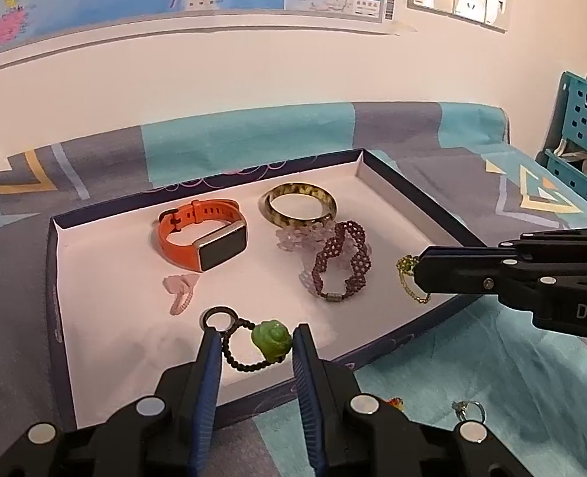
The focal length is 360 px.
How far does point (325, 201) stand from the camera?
32.6 cm

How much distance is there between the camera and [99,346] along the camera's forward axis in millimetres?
188

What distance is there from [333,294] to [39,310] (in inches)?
7.97

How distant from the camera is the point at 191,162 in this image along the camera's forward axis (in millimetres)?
365

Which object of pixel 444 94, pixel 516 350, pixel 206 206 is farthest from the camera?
pixel 444 94

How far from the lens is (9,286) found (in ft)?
0.68

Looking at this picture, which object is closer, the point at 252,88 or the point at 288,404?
the point at 288,404

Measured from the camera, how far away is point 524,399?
0.618 feet

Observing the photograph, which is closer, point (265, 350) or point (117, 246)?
point (265, 350)

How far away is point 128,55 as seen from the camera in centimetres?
28.9

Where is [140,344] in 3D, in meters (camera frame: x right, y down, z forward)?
(-0.089, 0.063, 0.195)

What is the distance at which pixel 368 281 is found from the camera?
257 millimetres

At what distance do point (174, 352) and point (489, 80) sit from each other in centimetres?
64.5

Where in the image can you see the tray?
(62, 313)

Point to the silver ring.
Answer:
[467, 411]

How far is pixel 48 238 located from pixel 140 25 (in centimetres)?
21.2

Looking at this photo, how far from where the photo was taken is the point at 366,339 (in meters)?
0.22

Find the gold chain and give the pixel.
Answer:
(411, 289)

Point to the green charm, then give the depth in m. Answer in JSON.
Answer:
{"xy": [271, 339], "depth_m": 0.121}

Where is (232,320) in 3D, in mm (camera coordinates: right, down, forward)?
(-38, 51, 219)

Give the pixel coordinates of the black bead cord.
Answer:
[237, 357]

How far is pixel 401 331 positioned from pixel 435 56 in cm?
43.7
